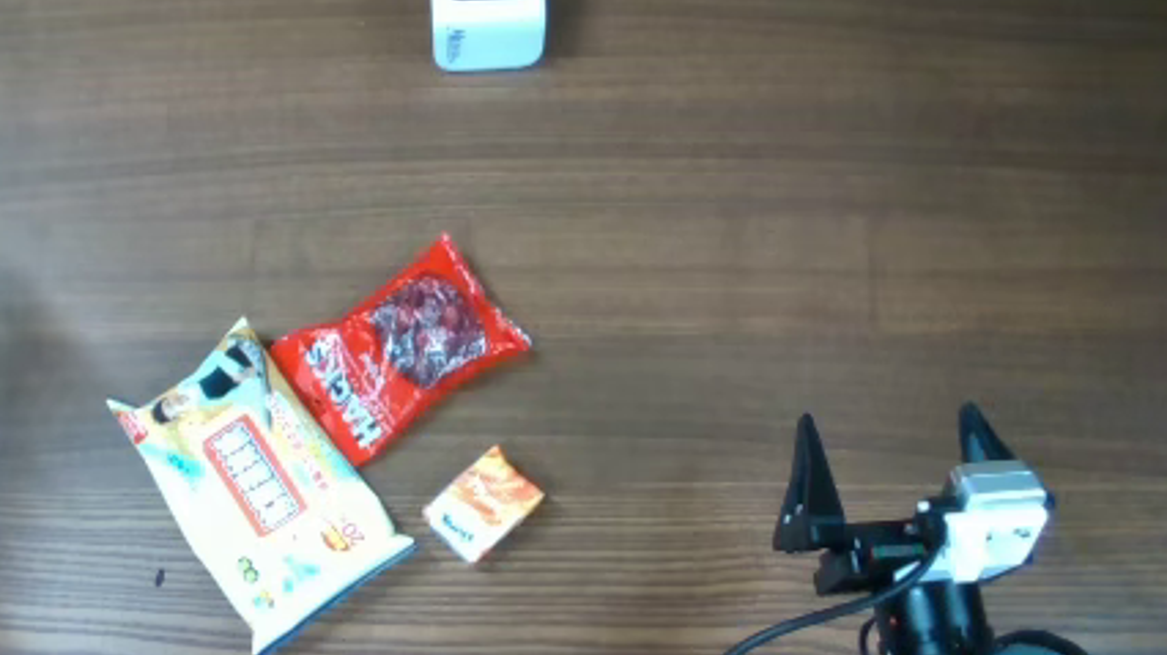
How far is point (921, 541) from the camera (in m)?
0.678
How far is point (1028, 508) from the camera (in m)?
0.692
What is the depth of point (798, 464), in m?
0.735
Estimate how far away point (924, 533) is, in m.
0.680
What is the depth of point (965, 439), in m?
0.744
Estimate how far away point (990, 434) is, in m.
0.721
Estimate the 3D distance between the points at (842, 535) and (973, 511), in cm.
11.3
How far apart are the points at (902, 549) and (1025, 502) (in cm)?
7.8
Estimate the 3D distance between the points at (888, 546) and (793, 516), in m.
0.069
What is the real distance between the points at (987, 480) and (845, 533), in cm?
12.3
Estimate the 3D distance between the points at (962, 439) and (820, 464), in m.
0.107
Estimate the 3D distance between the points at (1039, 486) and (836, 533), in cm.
12.1
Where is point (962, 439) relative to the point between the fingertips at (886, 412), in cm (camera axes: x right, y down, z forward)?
4.8, 1.6, 0.6
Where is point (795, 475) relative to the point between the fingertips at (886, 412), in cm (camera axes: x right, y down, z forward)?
-5.5, 3.7, -0.5
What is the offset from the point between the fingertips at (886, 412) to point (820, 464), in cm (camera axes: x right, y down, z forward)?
-5.0, 2.9, -3.5
